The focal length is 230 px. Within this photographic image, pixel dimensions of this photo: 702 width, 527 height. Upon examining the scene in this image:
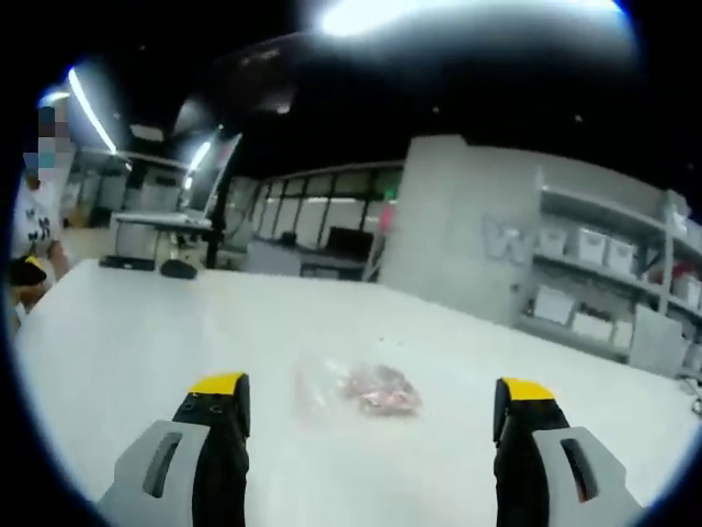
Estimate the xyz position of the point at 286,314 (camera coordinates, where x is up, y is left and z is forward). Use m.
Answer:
(-0.079, 0.151, 0.423)

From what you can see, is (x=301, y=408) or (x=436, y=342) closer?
(x=301, y=408)

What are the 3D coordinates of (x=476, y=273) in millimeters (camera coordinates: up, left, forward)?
(-5, -1248, 2419)

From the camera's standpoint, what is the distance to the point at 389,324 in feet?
1.76

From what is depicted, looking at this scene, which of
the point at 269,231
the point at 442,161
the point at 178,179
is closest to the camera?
the point at 442,161

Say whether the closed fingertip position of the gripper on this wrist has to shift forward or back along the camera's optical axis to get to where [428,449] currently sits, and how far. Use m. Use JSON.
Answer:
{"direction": "forward", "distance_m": 0.030}

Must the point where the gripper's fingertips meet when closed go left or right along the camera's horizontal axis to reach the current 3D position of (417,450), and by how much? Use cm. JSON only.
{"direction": "right", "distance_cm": 3.4}

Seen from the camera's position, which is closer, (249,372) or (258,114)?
(249,372)

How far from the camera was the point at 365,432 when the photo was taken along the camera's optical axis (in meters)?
0.17

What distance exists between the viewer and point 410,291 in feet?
9.03

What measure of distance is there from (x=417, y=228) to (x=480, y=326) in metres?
2.13

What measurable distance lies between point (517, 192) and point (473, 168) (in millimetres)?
632

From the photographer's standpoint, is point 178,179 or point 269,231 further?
point 269,231

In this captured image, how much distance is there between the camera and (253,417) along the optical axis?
0.491 feet

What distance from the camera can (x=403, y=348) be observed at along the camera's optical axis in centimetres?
40.1

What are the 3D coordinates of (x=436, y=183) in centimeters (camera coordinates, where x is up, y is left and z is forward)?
(110.0, -86.1, 262.0)

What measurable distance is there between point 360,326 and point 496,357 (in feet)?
1.04

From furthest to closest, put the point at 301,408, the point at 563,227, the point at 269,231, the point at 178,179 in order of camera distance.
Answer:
the point at 269,231 → the point at 178,179 → the point at 563,227 → the point at 301,408

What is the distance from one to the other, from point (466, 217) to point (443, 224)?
299 mm

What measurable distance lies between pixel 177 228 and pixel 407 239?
8.432 feet

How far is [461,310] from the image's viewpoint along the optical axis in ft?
8.12

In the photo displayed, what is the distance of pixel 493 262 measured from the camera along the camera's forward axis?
2323mm

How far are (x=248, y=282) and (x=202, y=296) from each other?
204mm

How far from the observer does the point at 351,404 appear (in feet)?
0.69

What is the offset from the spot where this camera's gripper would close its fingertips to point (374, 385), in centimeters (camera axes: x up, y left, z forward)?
(-6.2, 0.2, 9.6)

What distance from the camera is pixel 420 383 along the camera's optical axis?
0.28m

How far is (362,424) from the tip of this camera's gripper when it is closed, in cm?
10.1
